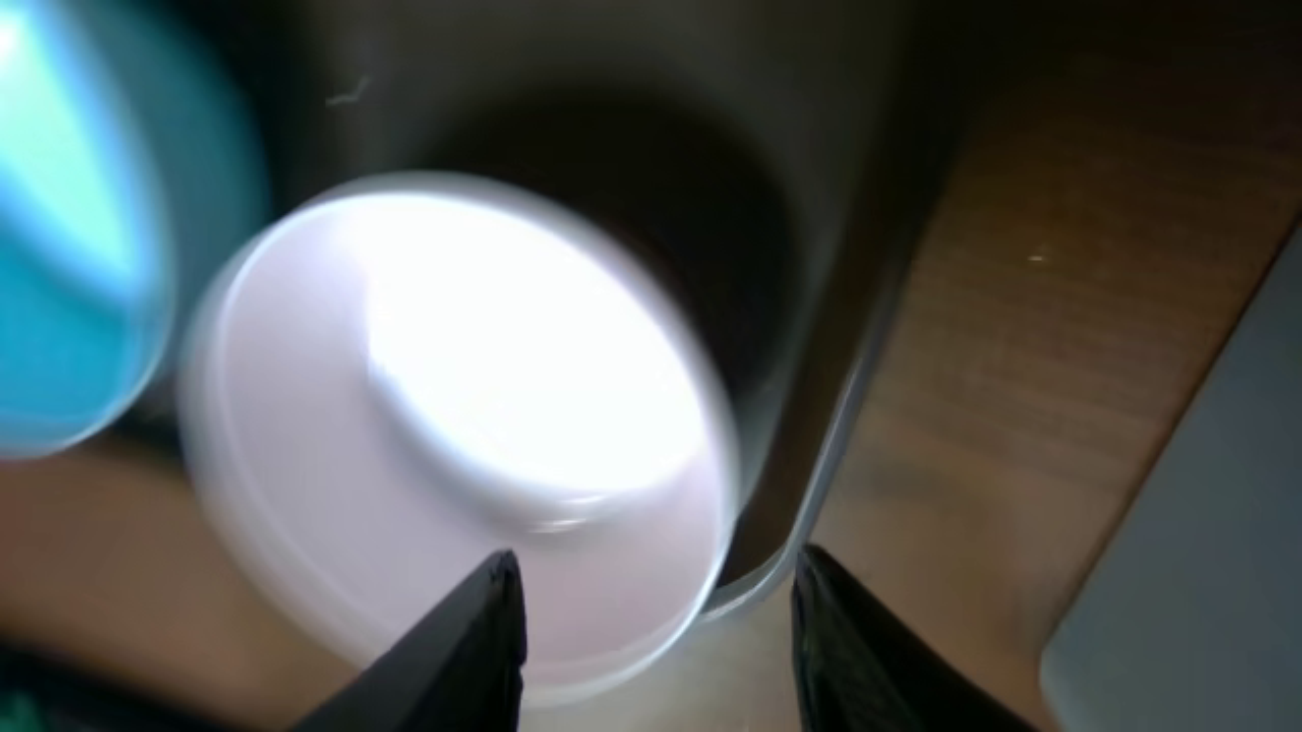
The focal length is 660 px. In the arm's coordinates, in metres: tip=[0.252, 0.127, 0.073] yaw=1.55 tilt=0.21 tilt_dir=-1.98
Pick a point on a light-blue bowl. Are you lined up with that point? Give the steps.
Light-blue bowl: pixel (92, 308)
Going straight down, the gripper lands at: (709, 391)
Error right in the image ≈ -0.175 m
Error up in the image ≈ 0.014 m
Image right, in the arm's axes = (cos(yaw), sin(yaw)) = (cos(1.55), sin(1.55)) = (0.021, 1.000)
Image up, in the arm's axes = (-sin(yaw), cos(yaw)) = (-1.000, 0.021)
Move = error right × image right + error up × image up = -0.175 × (0.021, 1.000) + 0.014 × (-1.000, 0.021) = (-0.018, -0.175) m
Goal = tip + move = (0.252, 0.127) + (-0.018, -0.175) = (0.234, -0.048) m
Distance to move = √((-0.018)² + (-0.175)²) = 0.176 m
Lined up (within 0.02 m)? 0.176 ≥ 0.02, so no
